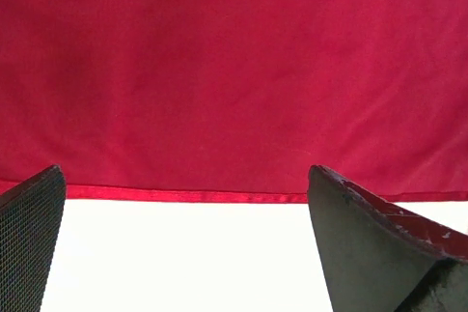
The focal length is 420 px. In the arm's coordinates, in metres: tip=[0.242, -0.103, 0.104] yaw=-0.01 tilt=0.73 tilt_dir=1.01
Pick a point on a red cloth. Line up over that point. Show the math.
Red cloth: at (232, 38)
Where the gripper would land: (115, 119)
Gap right in the image ≈ 0.072 m
Gap up in the image ≈ 0.042 m
Image right, in the arm's axes = (cos(yaw), sin(yaw)) = (cos(-0.01), sin(-0.01)) = (1.000, -0.010)
Image up, in the arm's axes = (-sin(yaw), cos(yaw)) = (0.010, 1.000)
Move = gap right × image right + gap up × image up = 0.072 × (1.000, -0.010) + 0.042 × (0.010, 1.000) = (0.072, 0.041) m
Target = tip + move = (0.242, -0.103) + (0.072, 0.041) = (0.314, -0.062) m
Length of the move = √(0.072² + 0.041²) = 0.083 m
Already lined up (within 0.02 m)? 0.083 ≥ 0.02, so no
